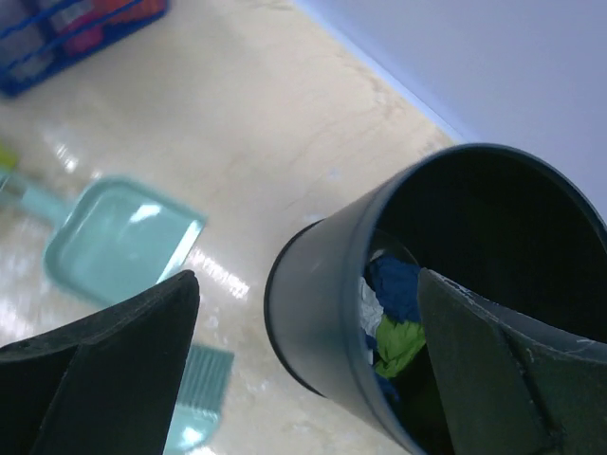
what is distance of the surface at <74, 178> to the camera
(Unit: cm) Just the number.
41.7

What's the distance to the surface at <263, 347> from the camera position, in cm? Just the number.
44.5

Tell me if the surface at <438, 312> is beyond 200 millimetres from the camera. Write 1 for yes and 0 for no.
0

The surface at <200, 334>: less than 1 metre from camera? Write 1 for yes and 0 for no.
1

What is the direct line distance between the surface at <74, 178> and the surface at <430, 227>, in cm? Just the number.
41.2

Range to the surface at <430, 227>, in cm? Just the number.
43.9

